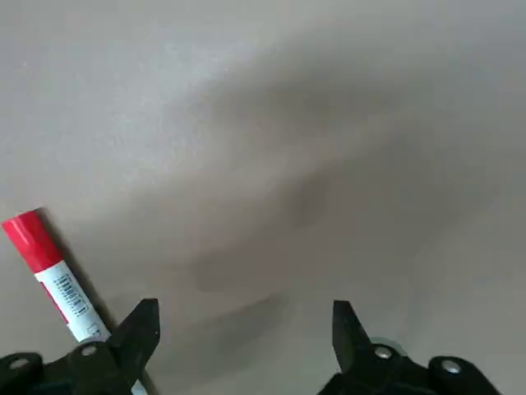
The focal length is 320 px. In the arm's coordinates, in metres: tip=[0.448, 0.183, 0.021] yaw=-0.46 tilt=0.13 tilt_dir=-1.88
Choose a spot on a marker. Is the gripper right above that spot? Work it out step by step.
Marker: at (26, 230)
Where the gripper would land: (249, 283)
Gap right in the picture: about -0.113 m
Gap up in the picture: about 0.036 m
Picture right, in the arm's axes = (cos(yaw), sin(yaw)) = (cos(-0.46), sin(-0.46)) = (0.896, -0.444)
Picture up, in the arm's axes = (-sin(yaw), cos(yaw)) = (0.444, 0.896)
Move = gap right * picture right + gap up * picture up = -0.113 * (0.896, -0.444) + 0.036 * (0.444, 0.896) = (-0.085, 0.082) m
Goal = tip + move = (0.448, 0.183) + (-0.085, 0.082) = (0.363, 0.265) m
Distance to move = sqrt((-0.085)^2 + 0.082^2) = 0.118 m
Lined up (within 0.02 m)? 0.118 >= 0.02, so no
